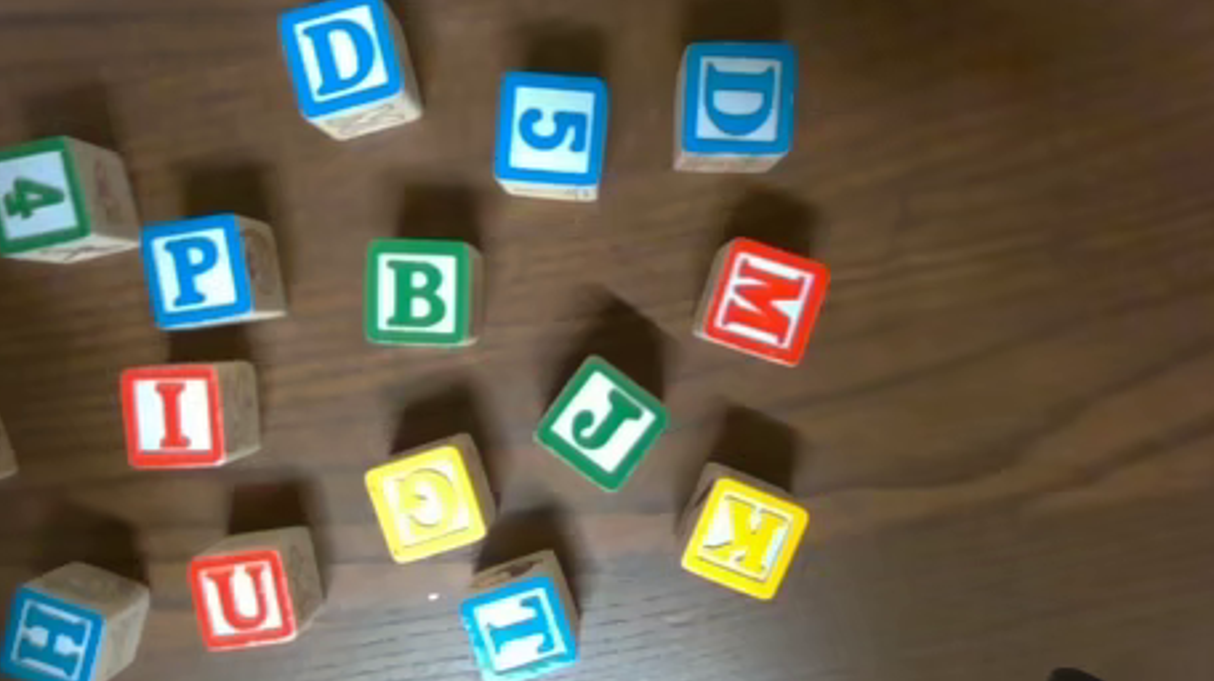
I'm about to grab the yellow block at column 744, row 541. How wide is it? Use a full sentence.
The real-world width of the yellow block at column 744, row 541 is close to 0.031 metres.
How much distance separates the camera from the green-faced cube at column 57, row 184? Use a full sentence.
Seen from the camera, the green-faced cube at column 57, row 184 lies at a depth of 0.252 metres.
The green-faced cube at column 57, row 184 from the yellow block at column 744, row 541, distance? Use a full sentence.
Measured in 3D, the distance from the green-faced cube at column 57, row 184 to the yellow block at column 744, row 541 is 0.229 metres.
